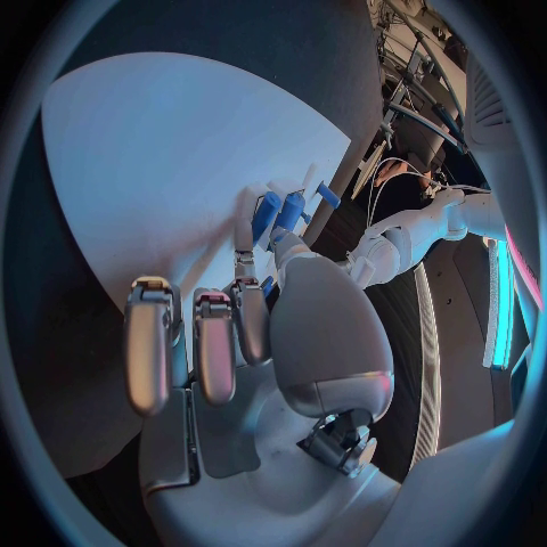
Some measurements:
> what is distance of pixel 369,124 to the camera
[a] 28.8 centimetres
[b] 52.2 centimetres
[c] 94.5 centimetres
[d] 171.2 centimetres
a
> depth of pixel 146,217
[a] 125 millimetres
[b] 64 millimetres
b
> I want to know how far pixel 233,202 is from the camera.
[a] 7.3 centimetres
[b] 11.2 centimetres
b
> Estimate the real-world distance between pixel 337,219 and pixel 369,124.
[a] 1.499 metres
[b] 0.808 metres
a
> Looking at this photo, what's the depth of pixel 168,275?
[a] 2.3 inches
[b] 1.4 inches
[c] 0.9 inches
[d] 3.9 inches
d
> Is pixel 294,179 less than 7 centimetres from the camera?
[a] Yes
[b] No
b
